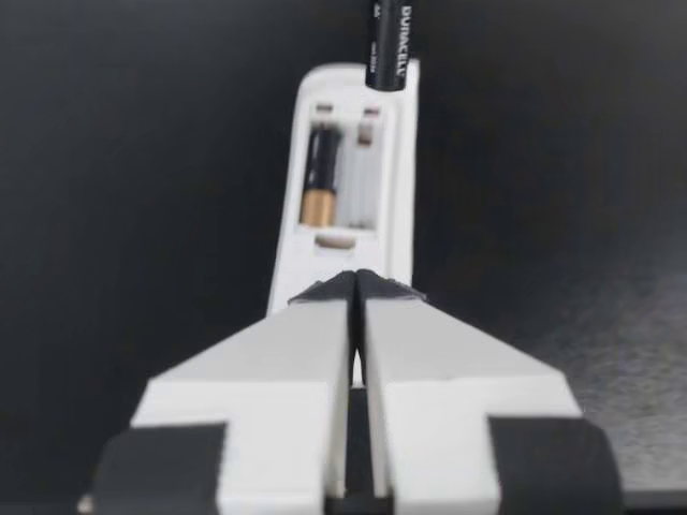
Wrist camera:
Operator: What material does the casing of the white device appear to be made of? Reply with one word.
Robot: Plastic
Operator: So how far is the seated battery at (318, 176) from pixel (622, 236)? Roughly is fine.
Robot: About 13 cm
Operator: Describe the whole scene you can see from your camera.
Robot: A white device, likely a remote control, lies on a dark surface with its battery compartment open. One black and copper-coloured battery sits in the left slot while the right slot is empty, and another black battery, marked Duracell, is at the top of the view. Your white and black gripper fingers reach in from the bottom.
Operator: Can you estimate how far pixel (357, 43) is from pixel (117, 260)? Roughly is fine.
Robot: About 15 cm
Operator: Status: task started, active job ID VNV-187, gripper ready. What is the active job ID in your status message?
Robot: VNV-187
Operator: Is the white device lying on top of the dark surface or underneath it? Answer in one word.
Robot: On
